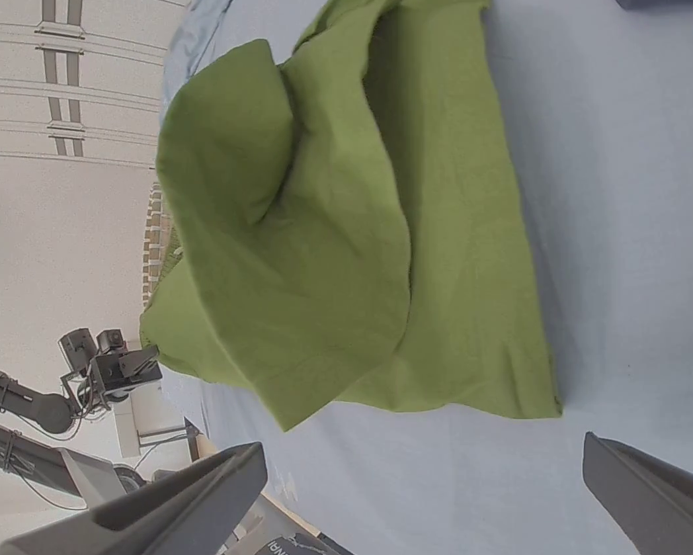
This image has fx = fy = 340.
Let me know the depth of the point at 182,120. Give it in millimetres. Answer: 178 millimetres
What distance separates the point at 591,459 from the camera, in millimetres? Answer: 71 millimetres
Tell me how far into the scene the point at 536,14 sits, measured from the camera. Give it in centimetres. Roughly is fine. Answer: 11 centimetres
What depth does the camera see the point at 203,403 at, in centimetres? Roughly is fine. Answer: 57 centimetres
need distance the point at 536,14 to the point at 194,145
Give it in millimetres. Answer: 182 millimetres
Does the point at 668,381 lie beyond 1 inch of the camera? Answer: Yep
